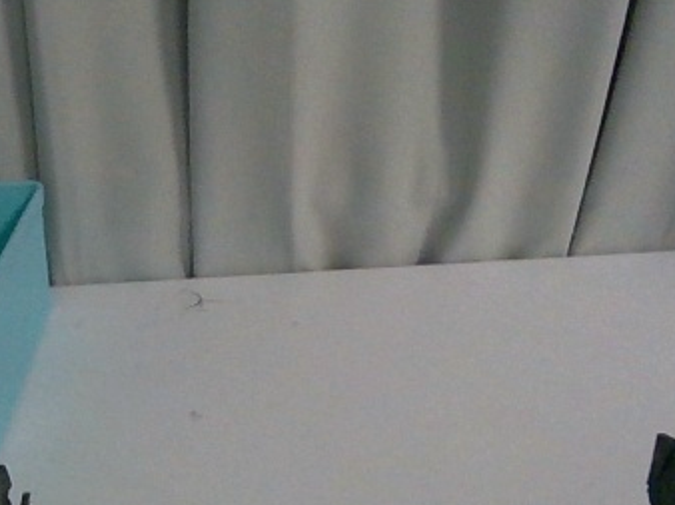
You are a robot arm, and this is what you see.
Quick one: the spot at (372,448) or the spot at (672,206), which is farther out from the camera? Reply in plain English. The spot at (672,206) lies farther out.
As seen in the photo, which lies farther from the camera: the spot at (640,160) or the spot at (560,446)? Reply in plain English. The spot at (640,160) is the more distant one.
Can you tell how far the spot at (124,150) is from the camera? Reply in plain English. Roughly 23.2 inches.
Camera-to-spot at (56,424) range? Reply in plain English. Estimated at 19.4 inches.
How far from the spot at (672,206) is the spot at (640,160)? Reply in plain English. roughly 2.4 inches
